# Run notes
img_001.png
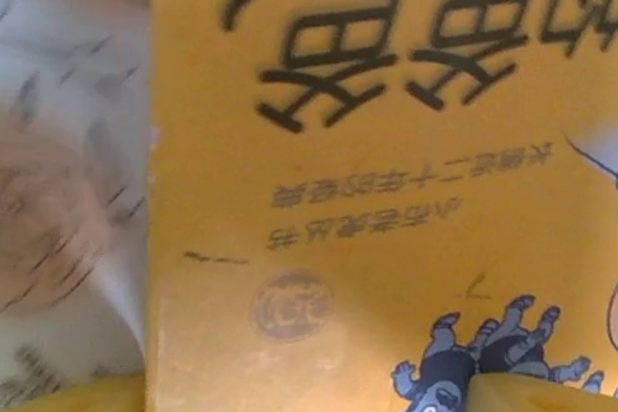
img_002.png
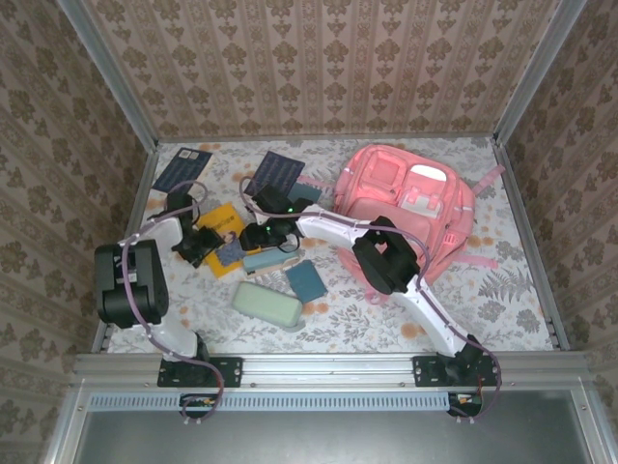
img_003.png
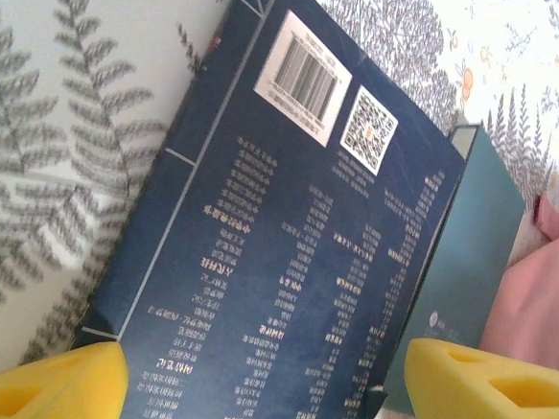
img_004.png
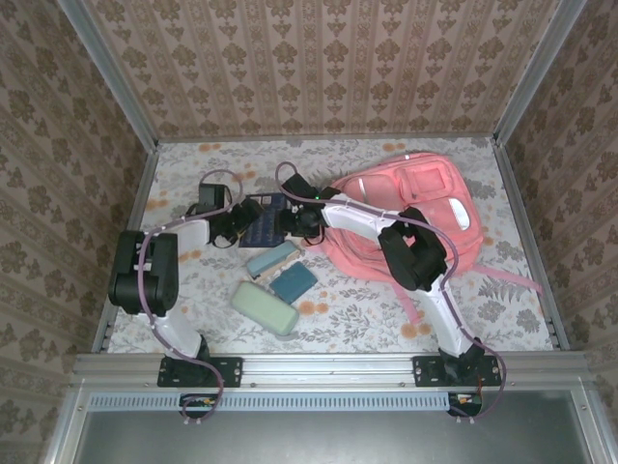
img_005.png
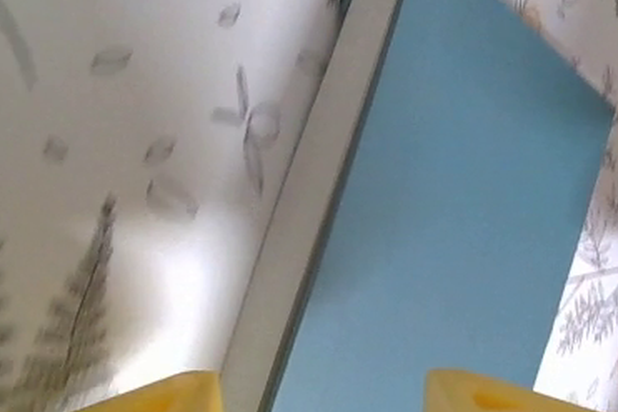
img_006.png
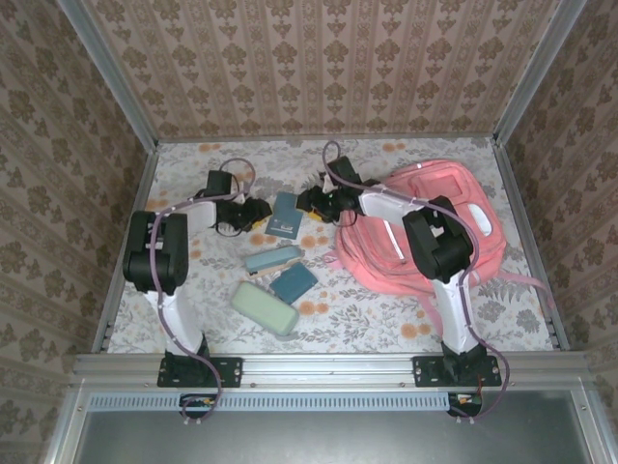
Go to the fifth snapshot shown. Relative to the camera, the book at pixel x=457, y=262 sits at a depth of 0.130 meters.
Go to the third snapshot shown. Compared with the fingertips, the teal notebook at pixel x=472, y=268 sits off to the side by 0.117 meters to the right.
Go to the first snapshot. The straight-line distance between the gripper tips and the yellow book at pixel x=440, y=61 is 0.052 meters.
